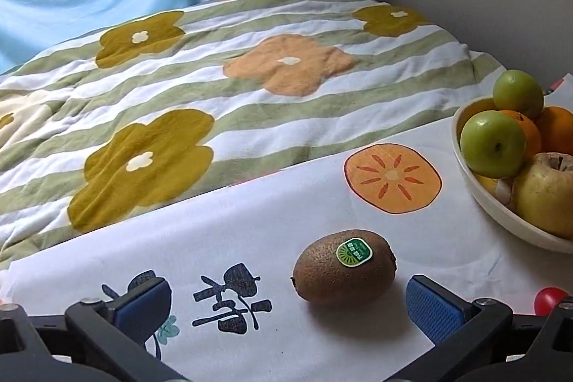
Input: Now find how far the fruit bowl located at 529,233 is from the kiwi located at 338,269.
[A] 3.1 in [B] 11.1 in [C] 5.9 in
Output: [C] 5.9 in
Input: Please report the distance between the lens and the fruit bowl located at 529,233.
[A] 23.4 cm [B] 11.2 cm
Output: [A] 23.4 cm
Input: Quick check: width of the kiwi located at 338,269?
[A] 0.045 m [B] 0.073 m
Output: [A] 0.045 m
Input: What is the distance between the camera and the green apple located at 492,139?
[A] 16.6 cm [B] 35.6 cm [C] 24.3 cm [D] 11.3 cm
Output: [C] 24.3 cm
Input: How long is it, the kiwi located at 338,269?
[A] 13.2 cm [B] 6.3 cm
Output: [B] 6.3 cm
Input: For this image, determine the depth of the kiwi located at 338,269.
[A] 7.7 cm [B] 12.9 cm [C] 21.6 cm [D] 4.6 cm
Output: [C] 21.6 cm
